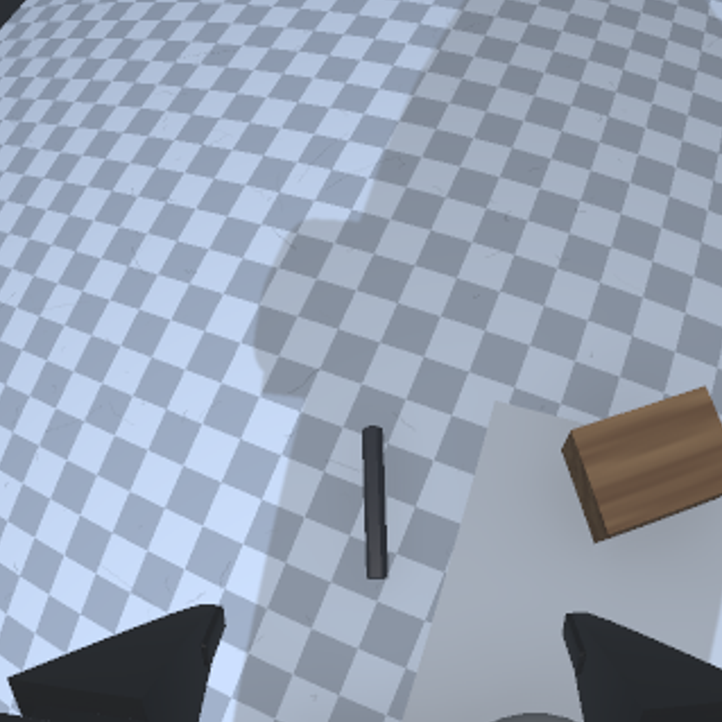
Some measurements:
Depth-wise, the block near (650, 462) or the surface at (553, 422): which comes first?
block near (650, 462)

What's the camera depth reading for the surface at (467, 426) in mm? Digits only.
223

Of the surface at (159, 551) and the surface at (612, 32), which is a longer way from the camera?
surface at (612, 32)

Tell me the distance between the block near (650, 462) and the surface at (168, 401). [mm] Digits only.
174

Distance of the surface at (168, 401) from the lens in mm? Digits only.
246

how far away is the surface at (612, 32) from the surface at (553, 422)
[mm] Digits only.
206

How far back from the lens is the surface at (686, 514) in mm? Digits only.
197

